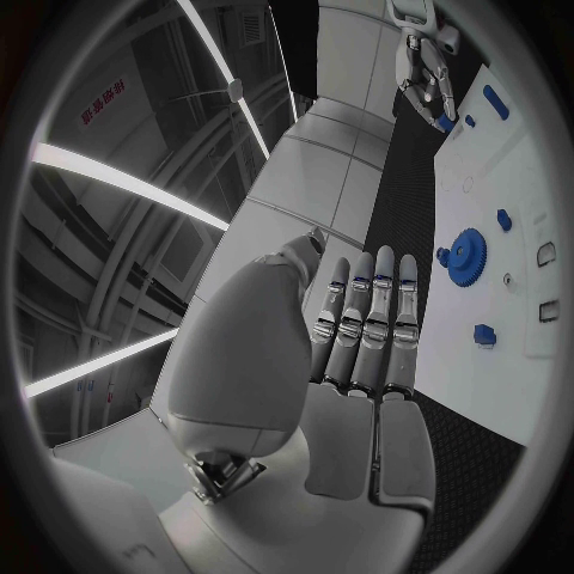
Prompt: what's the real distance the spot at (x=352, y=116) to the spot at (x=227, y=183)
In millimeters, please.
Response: 2475mm

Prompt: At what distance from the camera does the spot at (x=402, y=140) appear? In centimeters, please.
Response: 43.9cm

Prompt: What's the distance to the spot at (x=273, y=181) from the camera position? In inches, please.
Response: 58.9in

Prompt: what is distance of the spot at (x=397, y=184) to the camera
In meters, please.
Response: 0.396m

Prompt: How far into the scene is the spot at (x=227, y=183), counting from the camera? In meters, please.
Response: 2.896m

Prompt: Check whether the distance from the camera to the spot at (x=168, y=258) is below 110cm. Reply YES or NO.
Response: NO

